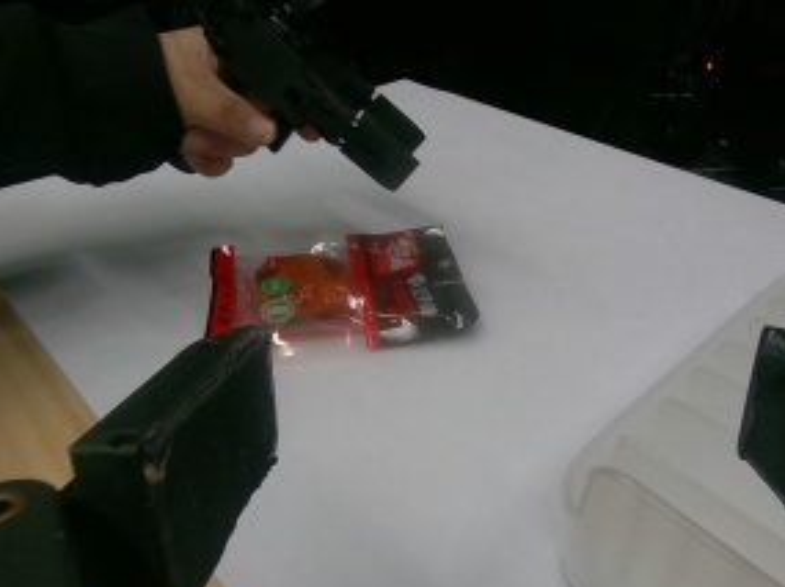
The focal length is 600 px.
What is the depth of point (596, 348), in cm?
35.0
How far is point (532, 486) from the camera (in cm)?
27.4
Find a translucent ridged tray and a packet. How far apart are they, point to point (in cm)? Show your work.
Translucent ridged tray: at (695, 569), depth ≈ 16.1 cm
Packet: at (373, 285), depth ≈ 37.3 cm
Gap across the image ≈ 14.6 cm
Depth gap = 37.3 − 16.1 = 21.2 cm
Total distance = √(gap across the image² + depth gap²) = √(14.6² + 21.2²) = 25.7 cm
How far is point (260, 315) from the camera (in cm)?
34.5
